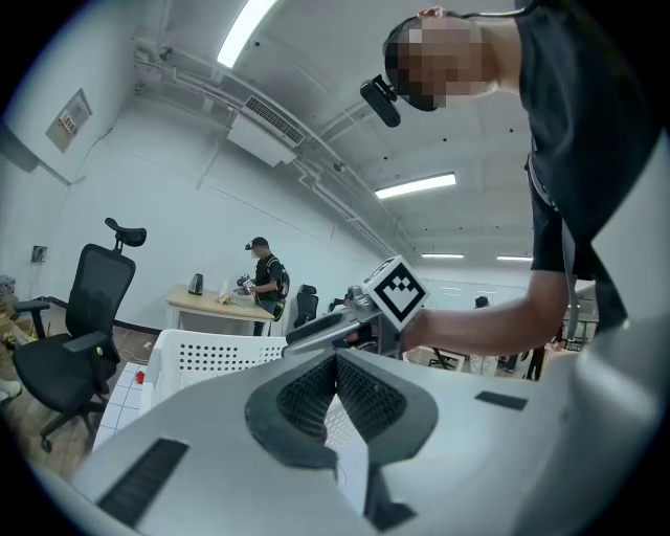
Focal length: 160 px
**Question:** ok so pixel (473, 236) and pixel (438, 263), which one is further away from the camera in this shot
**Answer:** pixel (438, 263)

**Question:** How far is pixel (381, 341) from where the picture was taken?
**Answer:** 0.17 metres

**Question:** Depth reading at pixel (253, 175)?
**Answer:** 2.19 metres

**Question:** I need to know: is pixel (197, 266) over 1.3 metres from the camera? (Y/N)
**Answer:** Y

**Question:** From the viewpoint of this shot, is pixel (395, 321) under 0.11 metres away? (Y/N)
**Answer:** N

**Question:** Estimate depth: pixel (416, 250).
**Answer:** 4.79 metres

